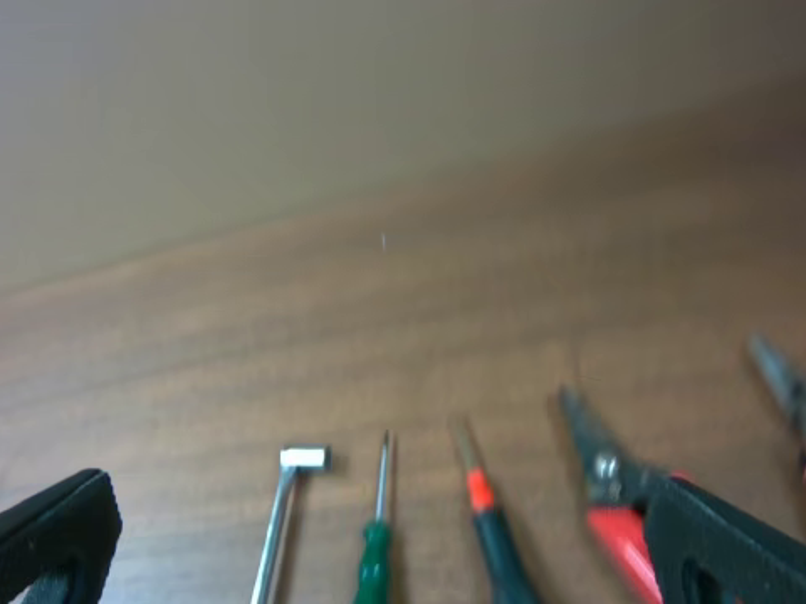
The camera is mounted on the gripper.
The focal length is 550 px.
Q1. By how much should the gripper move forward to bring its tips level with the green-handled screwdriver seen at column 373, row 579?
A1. 0.111 metres

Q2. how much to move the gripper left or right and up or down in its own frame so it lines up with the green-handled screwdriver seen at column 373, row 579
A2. left: 0.004 metres / down: 0.161 metres

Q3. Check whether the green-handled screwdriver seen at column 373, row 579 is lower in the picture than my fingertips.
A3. yes

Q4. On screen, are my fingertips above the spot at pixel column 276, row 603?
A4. yes

